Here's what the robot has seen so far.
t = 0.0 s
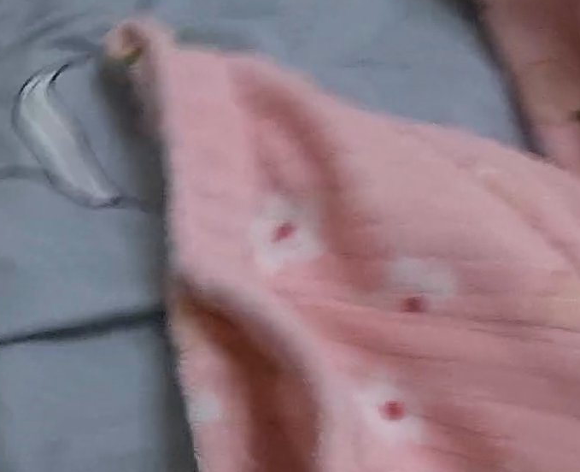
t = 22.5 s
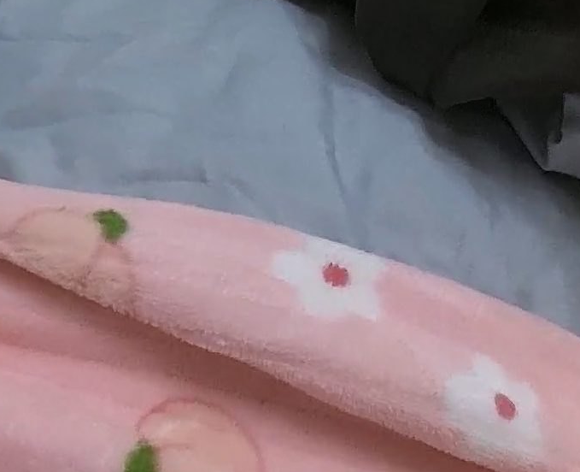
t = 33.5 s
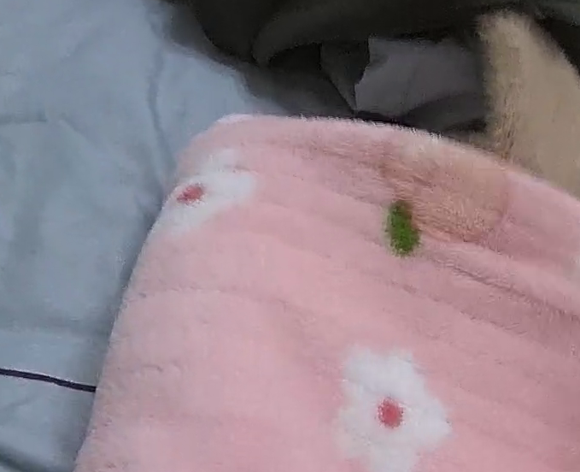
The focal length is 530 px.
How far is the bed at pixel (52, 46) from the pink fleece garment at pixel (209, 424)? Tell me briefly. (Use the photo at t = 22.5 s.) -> Roughly 20.5 cm.
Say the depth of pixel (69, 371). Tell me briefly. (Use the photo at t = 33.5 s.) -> 17.7 cm from the camera.
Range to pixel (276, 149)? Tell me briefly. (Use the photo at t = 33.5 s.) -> Roughly 18.7 cm from the viewpoint.
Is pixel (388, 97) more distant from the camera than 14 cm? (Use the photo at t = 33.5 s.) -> Yes.
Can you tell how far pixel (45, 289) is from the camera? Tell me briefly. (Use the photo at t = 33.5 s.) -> Roughly 19.6 cm.
